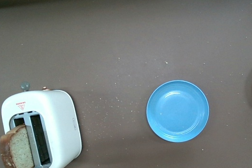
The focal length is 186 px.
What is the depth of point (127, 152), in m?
0.622
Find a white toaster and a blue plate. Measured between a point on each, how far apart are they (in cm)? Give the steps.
White toaster: at (58, 117), depth ≈ 48.2 cm
Blue plate: at (178, 110), depth ≈ 60.3 cm
Offset across the image ≈ 33.5 cm
Depth offset = 60.3 − 48.2 = 12.1 cm
Distance = √(offset across the image² + depth offset²) = √(33.5² + 12.1²) = 35.6 cm
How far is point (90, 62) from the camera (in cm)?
60.5
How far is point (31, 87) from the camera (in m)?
0.611
